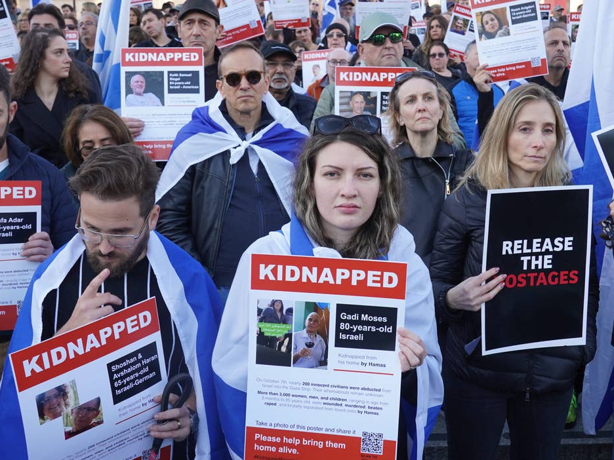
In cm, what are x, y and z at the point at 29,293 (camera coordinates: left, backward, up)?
(95, -261, -22)

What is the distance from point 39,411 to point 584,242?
7.01ft

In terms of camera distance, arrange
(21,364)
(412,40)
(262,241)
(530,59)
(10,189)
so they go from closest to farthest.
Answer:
(21,364), (262,241), (10,189), (530,59), (412,40)

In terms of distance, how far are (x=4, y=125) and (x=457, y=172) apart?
2.27 metres

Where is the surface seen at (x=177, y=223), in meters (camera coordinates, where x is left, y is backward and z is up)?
(0.68, -3.95, 0.03)

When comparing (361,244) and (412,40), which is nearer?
(361,244)

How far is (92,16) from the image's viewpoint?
10463mm

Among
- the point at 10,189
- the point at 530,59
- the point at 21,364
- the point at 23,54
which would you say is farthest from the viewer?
the point at 530,59

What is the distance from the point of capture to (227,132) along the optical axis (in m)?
4.03

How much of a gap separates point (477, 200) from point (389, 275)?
1.16 metres

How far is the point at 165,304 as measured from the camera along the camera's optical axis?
2.66 metres

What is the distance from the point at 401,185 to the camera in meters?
2.73

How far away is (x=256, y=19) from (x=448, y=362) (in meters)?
5.24

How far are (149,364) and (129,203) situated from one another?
552mm

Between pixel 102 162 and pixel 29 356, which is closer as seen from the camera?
pixel 29 356

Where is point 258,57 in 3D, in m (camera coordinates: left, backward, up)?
(0.26, -4.07, 0.94)

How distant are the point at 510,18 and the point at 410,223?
3365 mm

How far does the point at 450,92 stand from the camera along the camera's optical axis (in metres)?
6.79

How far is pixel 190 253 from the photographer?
394 cm

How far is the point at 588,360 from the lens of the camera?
3.28 meters

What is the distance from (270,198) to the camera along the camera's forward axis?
3974 mm

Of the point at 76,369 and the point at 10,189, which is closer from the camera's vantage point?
the point at 76,369

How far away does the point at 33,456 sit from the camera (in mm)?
2183
